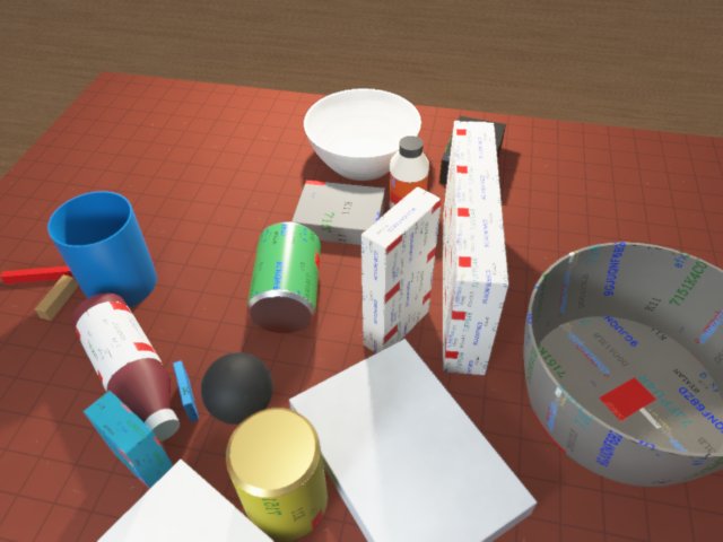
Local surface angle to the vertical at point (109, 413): 90 deg
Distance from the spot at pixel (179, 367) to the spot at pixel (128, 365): 0.049 m
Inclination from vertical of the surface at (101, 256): 0 deg
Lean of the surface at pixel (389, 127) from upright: 32 deg
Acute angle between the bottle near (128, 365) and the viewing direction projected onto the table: 35 deg
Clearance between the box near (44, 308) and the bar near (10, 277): 0.009 m
